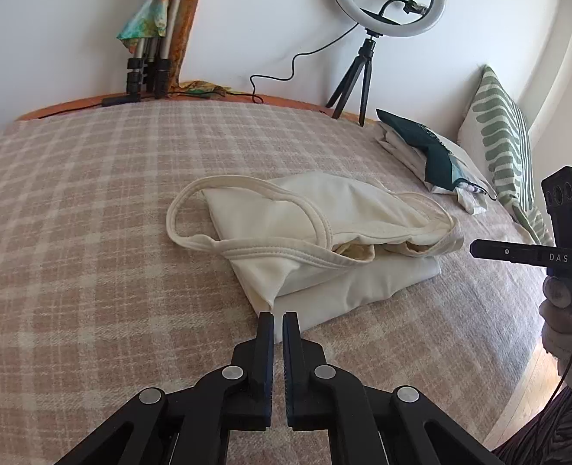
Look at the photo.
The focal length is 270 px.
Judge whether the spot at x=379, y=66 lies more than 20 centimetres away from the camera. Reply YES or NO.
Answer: YES
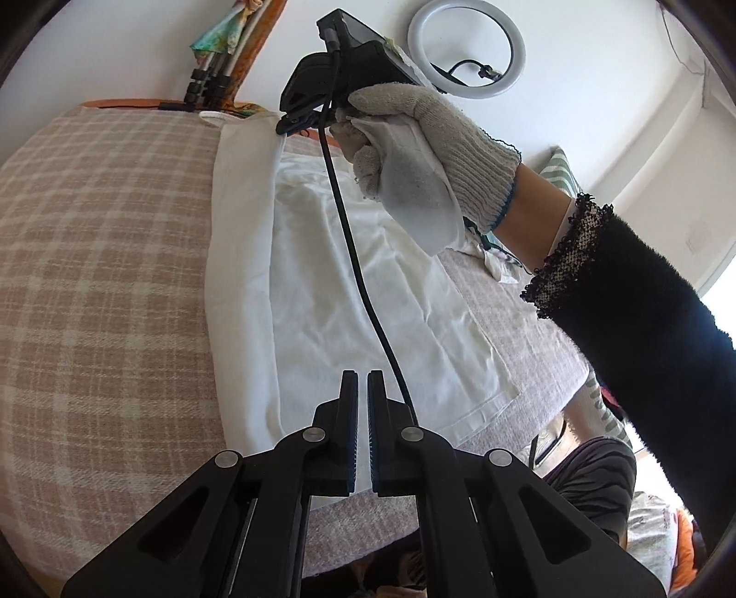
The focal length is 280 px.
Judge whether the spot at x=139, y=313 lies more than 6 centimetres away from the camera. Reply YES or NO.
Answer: YES
